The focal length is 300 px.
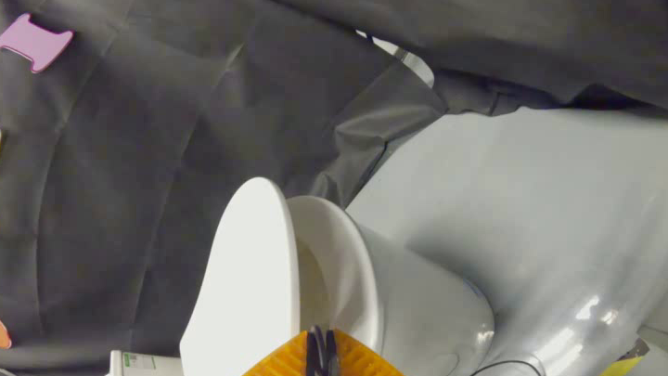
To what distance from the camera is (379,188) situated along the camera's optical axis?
3.359 ft

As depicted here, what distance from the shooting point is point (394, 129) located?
976 millimetres

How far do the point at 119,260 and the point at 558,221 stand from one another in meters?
1.20

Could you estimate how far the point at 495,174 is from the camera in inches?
25.94

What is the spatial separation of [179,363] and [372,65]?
1058 millimetres

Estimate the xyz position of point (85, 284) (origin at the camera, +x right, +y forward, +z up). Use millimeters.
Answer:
(-829, 681, -342)

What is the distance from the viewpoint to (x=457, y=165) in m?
0.78

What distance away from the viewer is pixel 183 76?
28.48 inches

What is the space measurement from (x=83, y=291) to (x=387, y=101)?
1275 millimetres

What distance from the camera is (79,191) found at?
63.0 cm

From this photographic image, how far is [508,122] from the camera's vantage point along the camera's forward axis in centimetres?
67.7

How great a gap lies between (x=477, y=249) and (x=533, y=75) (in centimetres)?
45.0

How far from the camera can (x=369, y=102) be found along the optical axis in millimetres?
946

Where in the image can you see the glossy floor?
[584, 323]

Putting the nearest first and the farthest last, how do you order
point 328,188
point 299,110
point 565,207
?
point 565,207
point 299,110
point 328,188

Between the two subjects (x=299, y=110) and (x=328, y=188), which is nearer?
(x=299, y=110)

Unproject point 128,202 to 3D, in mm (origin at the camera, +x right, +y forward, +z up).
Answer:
(-616, 744, -35)

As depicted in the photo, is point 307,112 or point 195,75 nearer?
point 195,75
